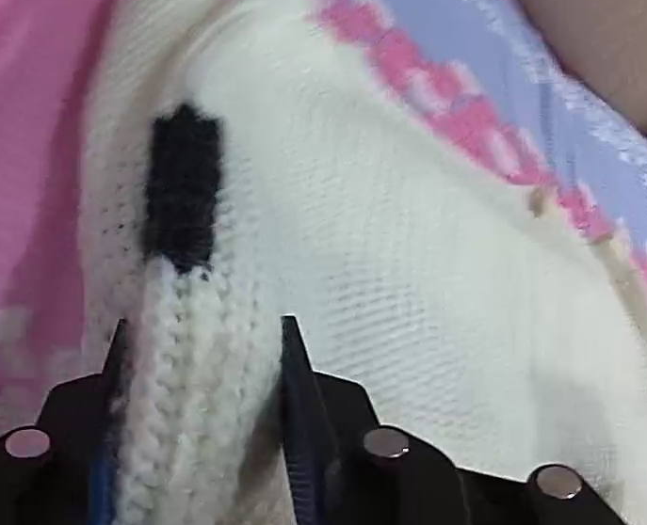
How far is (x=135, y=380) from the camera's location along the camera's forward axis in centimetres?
10.2

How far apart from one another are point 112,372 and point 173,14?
0.439ft

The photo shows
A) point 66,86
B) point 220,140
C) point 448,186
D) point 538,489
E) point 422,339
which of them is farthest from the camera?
point 448,186

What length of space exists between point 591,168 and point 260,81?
490 millimetres

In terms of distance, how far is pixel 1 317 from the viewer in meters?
0.134

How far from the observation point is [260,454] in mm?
111

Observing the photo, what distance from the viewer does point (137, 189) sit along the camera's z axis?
0.429 ft

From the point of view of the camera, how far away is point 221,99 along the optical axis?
161mm

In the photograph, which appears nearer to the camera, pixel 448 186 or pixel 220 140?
pixel 220 140

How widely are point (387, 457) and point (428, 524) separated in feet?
0.047

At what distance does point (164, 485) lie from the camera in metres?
0.096

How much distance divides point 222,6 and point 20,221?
0.103 m

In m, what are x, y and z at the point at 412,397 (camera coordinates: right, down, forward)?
(0.031, 0.046, 0.191)

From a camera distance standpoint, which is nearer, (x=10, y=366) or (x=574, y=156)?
(x=10, y=366)

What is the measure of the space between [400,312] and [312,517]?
124mm

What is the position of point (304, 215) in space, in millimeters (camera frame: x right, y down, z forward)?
(-6, -15, 182)

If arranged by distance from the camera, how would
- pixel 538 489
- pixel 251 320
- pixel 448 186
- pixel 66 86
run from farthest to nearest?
1. pixel 448 186
2. pixel 66 86
3. pixel 251 320
4. pixel 538 489

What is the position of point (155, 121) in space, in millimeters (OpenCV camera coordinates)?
(-43, -37, 143)

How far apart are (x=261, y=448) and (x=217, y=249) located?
4.3 centimetres

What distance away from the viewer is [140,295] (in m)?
0.112

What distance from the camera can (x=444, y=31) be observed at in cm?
43.1

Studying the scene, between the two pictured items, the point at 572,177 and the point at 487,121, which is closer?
the point at 487,121

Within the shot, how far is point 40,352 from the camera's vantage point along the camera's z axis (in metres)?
0.139
